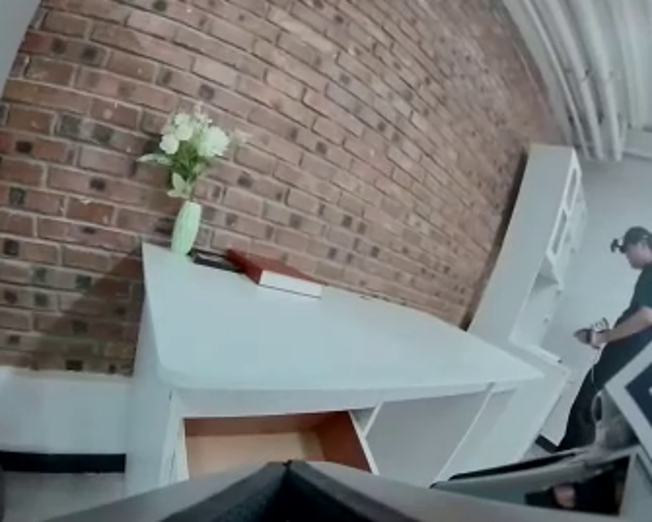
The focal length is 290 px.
- Say which is more distant from the camera: the surface at (x=257, y=318) or the surface at (x=349, y=316).
- the surface at (x=349, y=316)
- Give me the depth of the surface at (x=72, y=129). (in centimetres) Round it.
- about 51 centimetres
- The surface at (x=96, y=232): less than 95 centimetres from camera?
- yes
- How far is the surface at (x=349, y=316) away from the surface at (x=423, y=74), in centimetres? Round it.
- about 104 centimetres
- Checking: how far is the surface at (x=65, y=427) from the surface at (x=491, y=427), in centimetres? Round it.
- about 145 centimetres
